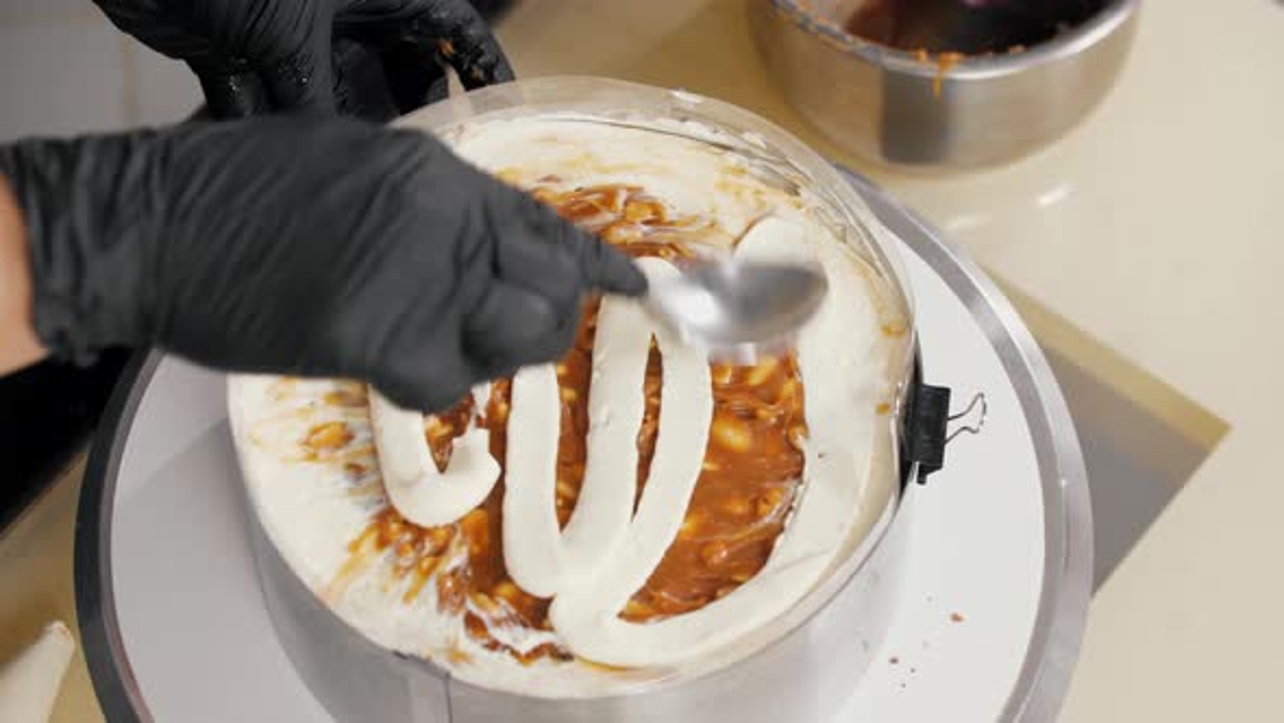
width across the metal spoon	0.043 m
